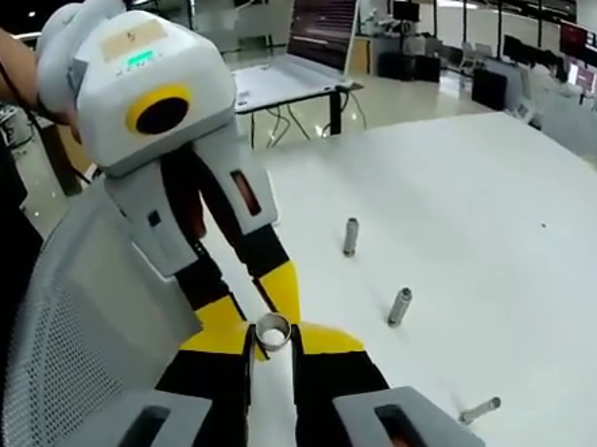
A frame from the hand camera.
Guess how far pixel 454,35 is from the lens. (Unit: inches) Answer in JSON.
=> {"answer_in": 165.8}
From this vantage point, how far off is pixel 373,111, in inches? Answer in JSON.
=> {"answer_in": 119.5}
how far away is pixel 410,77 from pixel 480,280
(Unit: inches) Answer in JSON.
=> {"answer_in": 200.0}
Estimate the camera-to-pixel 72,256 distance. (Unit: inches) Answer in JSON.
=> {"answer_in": 8.2}
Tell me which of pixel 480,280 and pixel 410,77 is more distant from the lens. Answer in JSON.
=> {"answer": "pixel 410,77"}
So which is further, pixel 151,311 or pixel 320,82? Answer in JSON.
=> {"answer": "pixel 320,82"}
